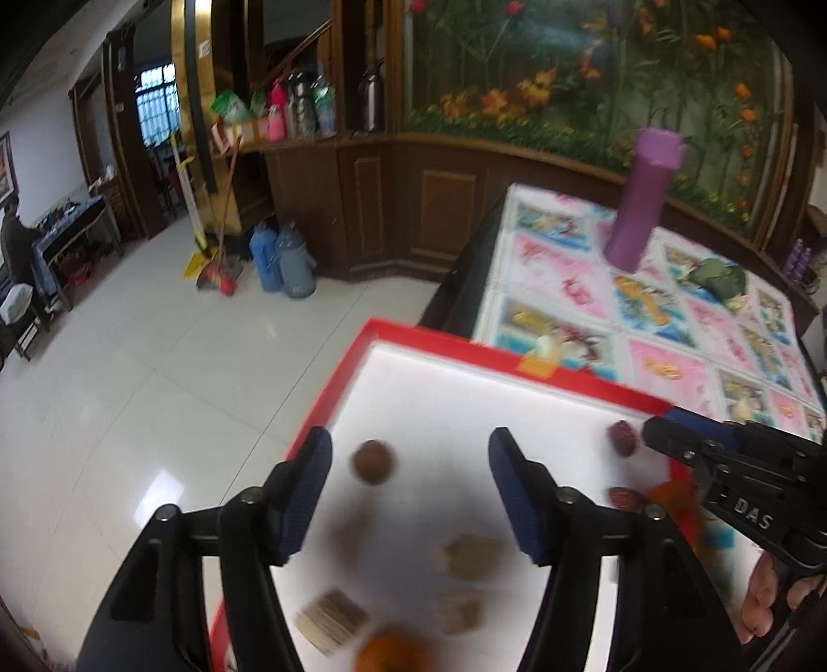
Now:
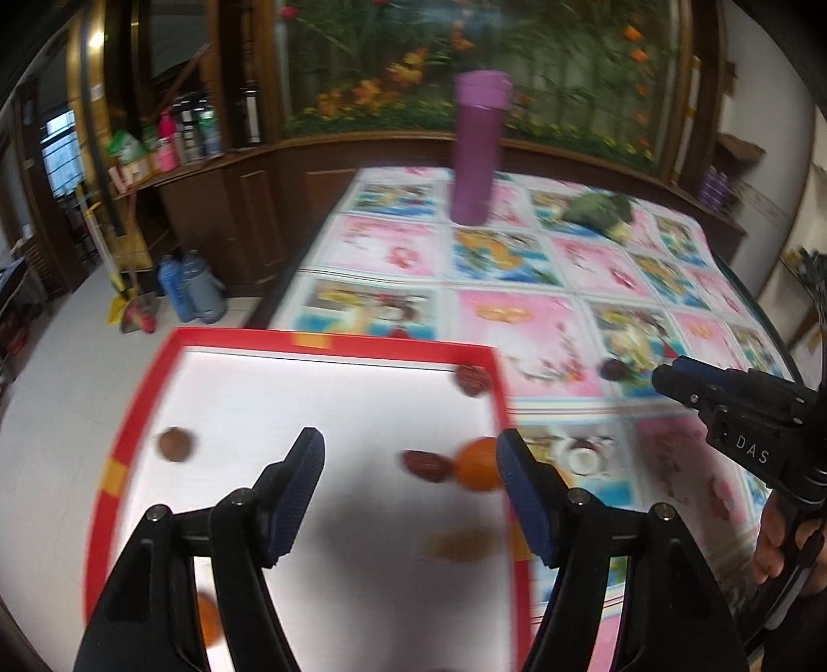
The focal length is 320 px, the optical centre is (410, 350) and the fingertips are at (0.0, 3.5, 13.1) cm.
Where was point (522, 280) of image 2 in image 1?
[672, 339]
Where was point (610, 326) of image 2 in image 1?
[730, 395]
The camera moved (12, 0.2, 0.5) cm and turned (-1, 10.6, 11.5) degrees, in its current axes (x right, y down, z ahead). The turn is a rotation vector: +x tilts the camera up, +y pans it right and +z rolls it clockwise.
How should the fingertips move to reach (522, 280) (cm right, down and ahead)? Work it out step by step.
Same point in image 1: (672, 339)
Lens distortion: too large to triangulate
Estimated depth ≈ 33.3 cm
Right of the camera ≈ 12.4 cm
Down from the camera ≈ -7.7 cm
Offset = (right, down, depth) − fingertips = (12.4, -7.7, 33.3) − (0.0, 3.5, 13.1) = (12.4, -11.2, 20.2) cm
Between the fingers? no
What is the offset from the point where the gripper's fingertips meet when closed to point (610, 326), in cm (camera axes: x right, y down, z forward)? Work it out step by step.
Same point in image 1: (730, 395)
Lens distortion: too large to triangulate
Estimated depth ≈ 28.5 cm
Right of the camera ≈ 20.8 cm
Down from the camera ≈ -2.4 cm
Offset = (right, down, depth) − fingertips = (20.8, -2.4, 28.5) − (0.0, 3.5, 13.1) = (20.8, -5.9, 15.4) cm
Between the fingers? no
